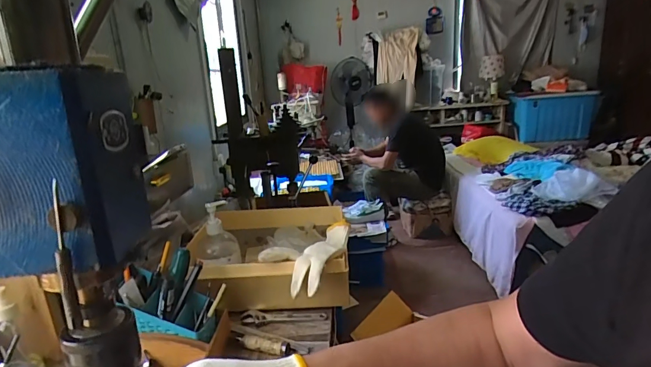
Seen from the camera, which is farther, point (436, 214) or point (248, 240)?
point (436, 214)

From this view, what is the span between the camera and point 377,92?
2.640m

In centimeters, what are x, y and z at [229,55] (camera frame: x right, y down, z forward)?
(-37.5, -49.7, 154.9)

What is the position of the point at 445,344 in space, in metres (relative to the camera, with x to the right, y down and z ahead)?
(0.118, 0.159, 0.392)

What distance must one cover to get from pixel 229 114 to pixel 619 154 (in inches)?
84.69

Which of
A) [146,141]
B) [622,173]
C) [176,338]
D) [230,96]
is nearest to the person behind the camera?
[176,338]

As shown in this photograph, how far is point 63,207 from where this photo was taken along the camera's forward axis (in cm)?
19.0

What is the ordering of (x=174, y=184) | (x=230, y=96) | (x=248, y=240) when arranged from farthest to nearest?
(x=230, y=96)
(x=248, y=240)
(x=174, y=184)

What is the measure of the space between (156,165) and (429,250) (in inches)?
87.86

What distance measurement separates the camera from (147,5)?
1.346 metres

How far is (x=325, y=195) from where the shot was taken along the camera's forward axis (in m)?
1.782

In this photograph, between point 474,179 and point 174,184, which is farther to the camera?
point 474,179

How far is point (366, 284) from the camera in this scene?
2.112m

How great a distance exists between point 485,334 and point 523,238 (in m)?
1.573

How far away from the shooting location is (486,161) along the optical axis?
2.758m

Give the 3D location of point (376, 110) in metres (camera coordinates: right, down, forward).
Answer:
(0.366, -0.519, 2.842)

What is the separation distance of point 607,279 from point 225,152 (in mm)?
2056

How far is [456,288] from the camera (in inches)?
82.87

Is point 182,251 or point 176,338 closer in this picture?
point 176,338

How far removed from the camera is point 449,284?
2132 millimetres

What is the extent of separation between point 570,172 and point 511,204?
0.336m

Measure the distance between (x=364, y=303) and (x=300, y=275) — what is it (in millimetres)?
1370

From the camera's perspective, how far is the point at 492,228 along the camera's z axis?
2.084 metres
